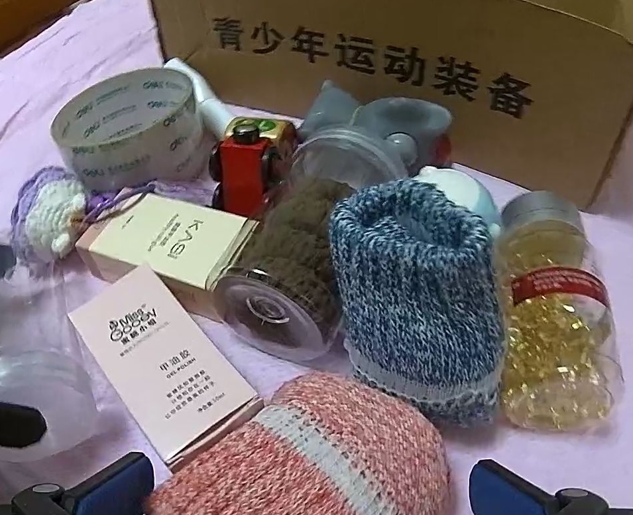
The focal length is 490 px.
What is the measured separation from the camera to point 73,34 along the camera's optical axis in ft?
1.52

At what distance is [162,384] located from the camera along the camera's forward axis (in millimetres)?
157

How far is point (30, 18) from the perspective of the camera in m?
0.60

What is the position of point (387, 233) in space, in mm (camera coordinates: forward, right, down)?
(149, 21, -7)

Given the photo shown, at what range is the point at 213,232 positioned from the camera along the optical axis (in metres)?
0.21

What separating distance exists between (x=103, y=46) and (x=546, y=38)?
15.55 inches

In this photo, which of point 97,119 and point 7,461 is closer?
point 7,461

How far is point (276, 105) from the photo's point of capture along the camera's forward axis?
309 millimetres

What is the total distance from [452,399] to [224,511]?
78mm

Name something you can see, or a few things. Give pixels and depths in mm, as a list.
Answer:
- pink knitted roll (304, 489): 127 mm
- blue knitted sleeve (417, 296): 135 mm
- grey toy (384, 124): 225 mm

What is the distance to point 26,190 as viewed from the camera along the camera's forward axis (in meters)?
0.22

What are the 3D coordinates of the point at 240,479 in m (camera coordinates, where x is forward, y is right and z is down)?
(0.130, -0.022, 0.063)

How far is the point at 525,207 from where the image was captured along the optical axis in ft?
0.64

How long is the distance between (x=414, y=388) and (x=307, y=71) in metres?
0.20

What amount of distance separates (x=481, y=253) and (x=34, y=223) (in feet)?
0.67

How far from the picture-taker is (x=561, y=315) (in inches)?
6.12

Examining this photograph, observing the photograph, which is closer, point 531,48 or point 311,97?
point 531,48

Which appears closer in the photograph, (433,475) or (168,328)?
(433,475)
